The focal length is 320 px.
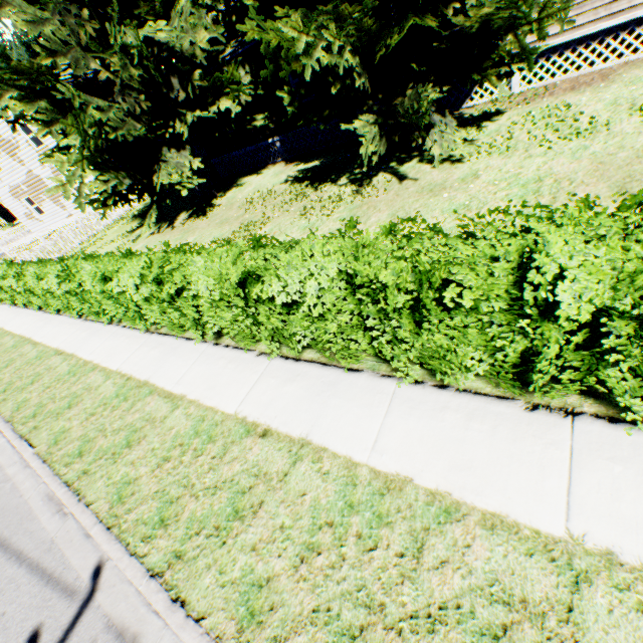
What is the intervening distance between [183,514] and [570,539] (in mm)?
3962

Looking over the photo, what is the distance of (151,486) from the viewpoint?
4434 mm

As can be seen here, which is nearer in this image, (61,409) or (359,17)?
(359,17)

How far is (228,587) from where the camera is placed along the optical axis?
10.4 ft

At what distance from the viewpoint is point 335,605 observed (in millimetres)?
2764

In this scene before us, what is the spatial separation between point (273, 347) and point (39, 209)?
34024 millimetres

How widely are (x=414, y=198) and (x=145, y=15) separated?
464 inches

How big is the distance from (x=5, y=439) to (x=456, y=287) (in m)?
9.59

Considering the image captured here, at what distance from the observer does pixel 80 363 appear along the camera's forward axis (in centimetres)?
807

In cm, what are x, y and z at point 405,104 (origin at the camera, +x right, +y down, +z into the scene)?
(194, -501, 743)

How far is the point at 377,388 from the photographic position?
420 cm

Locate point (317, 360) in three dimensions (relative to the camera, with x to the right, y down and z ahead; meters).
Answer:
(-0.05, 0.60, 4.97)

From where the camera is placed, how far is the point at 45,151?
22.0 metres

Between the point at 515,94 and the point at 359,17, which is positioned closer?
the point at 359,17

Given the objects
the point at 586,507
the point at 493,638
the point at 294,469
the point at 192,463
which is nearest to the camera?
the point at 493,638

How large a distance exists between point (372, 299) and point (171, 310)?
14.5 ft

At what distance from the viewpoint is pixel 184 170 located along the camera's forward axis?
12648mm

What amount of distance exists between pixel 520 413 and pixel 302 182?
36.7 feet

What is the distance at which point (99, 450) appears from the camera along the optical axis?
539 centimetres

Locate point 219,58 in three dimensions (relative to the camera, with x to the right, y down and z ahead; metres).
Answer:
(-4.03, -10.38, 12.70)

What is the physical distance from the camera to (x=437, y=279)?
2779 mm

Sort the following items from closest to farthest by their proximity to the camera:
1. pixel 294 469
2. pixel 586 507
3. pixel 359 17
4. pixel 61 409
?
1. pixel 586 507
2. pixel 294 469
3. pixel 359 17
4. pixel 61 409
